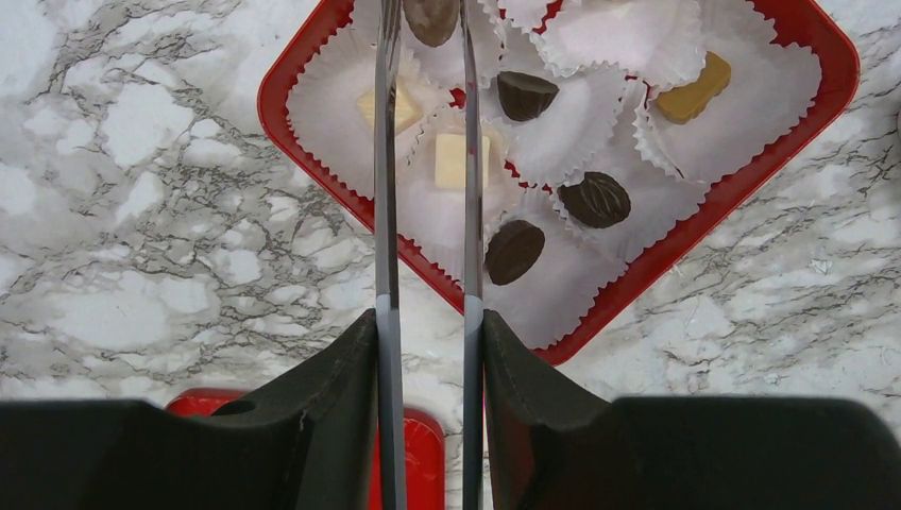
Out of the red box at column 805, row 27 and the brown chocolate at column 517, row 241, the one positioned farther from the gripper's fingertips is the red box.
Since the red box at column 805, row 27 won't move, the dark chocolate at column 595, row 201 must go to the right in the image to meet it.
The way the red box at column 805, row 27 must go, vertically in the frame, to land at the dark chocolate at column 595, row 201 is down.
